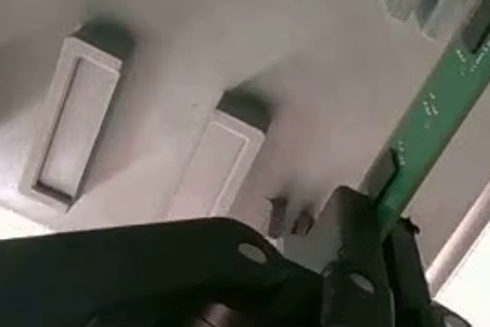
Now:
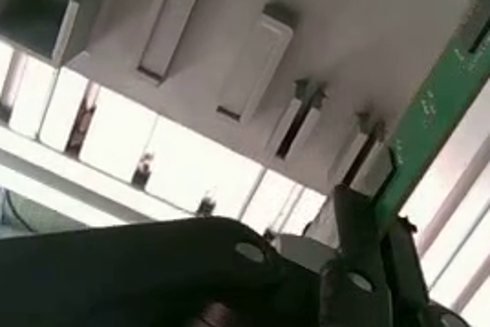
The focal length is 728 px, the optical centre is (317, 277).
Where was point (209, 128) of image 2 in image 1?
hidden
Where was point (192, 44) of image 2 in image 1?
[117, 148]
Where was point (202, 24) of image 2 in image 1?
[129, 120]
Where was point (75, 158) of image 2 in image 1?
out of view
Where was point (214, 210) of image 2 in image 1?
out of view
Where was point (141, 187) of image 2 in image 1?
out of view
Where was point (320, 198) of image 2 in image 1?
out of view
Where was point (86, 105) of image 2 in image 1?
out of view
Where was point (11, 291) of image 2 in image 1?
on the gripper
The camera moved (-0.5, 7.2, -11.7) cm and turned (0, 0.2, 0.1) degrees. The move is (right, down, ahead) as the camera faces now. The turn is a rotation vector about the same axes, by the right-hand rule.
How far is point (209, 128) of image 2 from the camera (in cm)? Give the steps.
In image 1: hidden, so can't triangulate
Depth: about 37.8 cm
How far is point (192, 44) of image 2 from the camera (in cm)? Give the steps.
In image 1: (117, 148)
Lens distortion: small
Without the rotation = (117, 148) rotated by (0, -0.2, -0.1) degrees = (114, 148)
Shift in y = 148 - 44 = 104 px
Pixels from centre = 148 - 277 = -129 px
Depth = (focal length * move down - pixels from centre * move ahead) / shift = (728 * 7.2 - (-129) * (-11.7)) / 104 = (5241.6 - 1509.3) / 104 = 3732.3 / 104 = 35.9 cm
